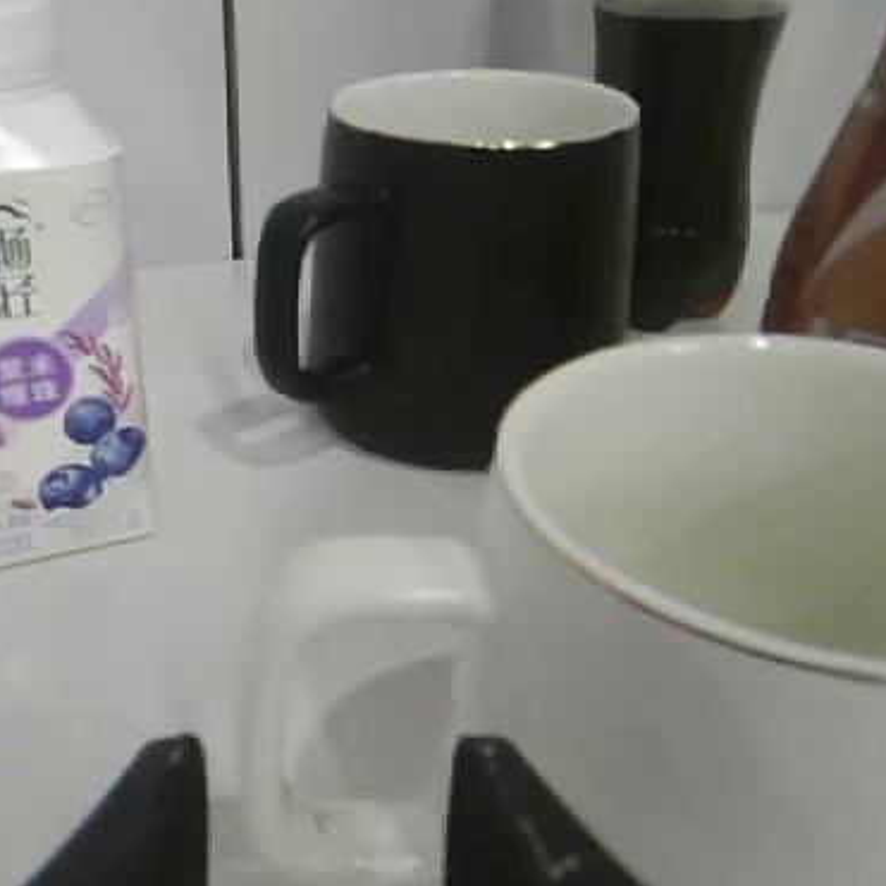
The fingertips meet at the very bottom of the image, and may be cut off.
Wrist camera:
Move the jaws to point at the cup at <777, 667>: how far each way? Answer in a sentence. For the TCP to aim directly at the cup at <777, 667>, the required in-plane correction is 44mm to the right and 20mm up.
